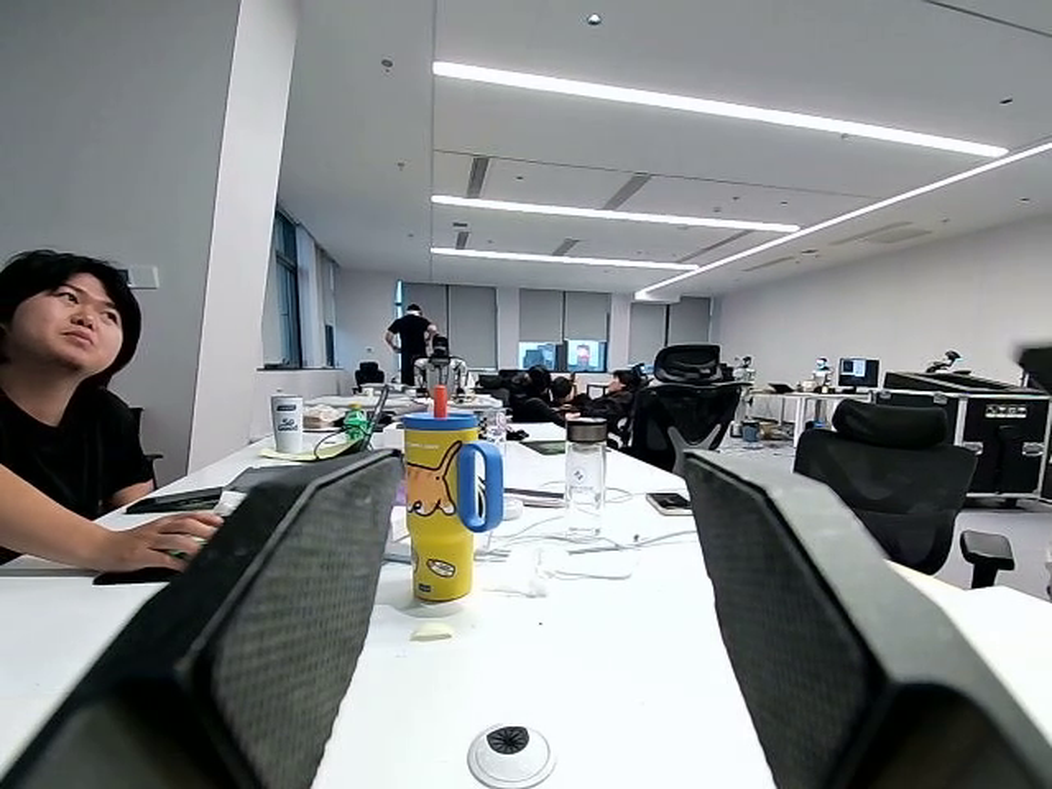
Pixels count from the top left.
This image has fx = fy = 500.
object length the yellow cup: 0.21 meters
